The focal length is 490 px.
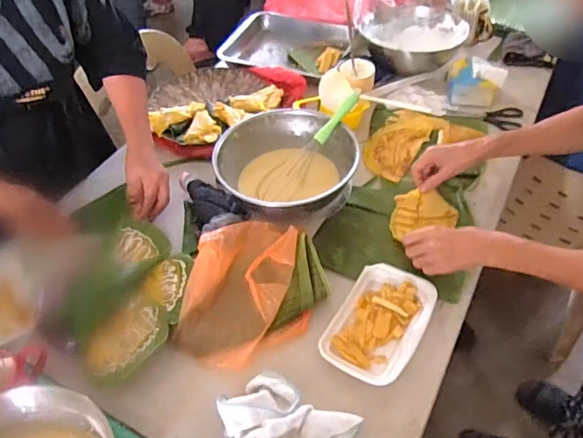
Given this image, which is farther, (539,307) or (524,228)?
(539,307)

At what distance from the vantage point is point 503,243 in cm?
67.1

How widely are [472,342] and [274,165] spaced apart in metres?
0.901

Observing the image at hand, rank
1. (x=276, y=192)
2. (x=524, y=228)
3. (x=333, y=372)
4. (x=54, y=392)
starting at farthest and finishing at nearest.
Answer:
(x=524, y=228) > (x=276, y=192) > (x=333, y=372) > (x=54, y=392)

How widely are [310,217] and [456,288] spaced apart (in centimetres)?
27.3

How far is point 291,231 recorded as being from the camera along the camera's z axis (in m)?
0.749

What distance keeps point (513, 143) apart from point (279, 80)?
21.21 inches

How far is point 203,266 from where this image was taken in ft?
2.360

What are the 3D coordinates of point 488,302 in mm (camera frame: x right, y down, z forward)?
(580, 247, 1447)

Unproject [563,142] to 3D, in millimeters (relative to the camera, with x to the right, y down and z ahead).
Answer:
(455, -128, 819)

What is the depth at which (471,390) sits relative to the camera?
1404 millimetres

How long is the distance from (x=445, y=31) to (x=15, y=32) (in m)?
0.931

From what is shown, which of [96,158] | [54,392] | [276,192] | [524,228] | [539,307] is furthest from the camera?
[539,307]

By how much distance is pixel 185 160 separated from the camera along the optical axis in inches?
37.61

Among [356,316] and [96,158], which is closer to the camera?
[356,316]

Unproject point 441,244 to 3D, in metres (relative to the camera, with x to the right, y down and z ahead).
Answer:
(0.219, 0.038, 0.714)

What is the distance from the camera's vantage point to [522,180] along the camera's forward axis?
141.7cm

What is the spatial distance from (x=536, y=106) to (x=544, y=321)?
2.182 ft

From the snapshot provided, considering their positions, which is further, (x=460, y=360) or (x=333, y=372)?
(x=460, y=360)

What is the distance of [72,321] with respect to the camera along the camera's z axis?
0.715 meters

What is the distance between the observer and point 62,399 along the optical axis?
582 mm

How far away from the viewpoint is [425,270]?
729mm

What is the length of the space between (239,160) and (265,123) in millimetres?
94
